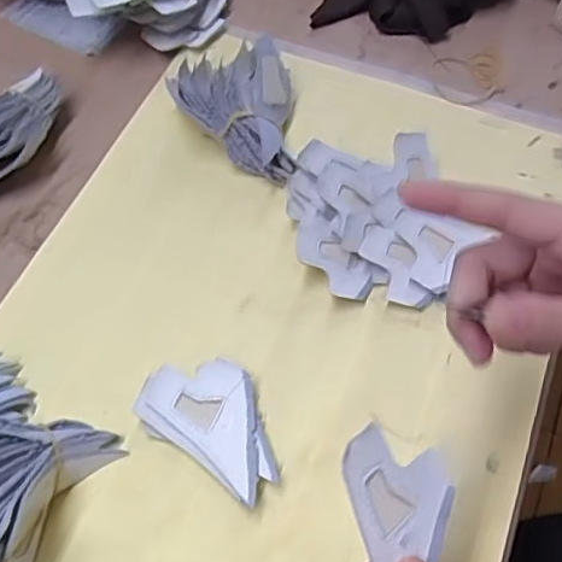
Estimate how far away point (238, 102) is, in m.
0.428
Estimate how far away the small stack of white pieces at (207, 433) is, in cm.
36.9
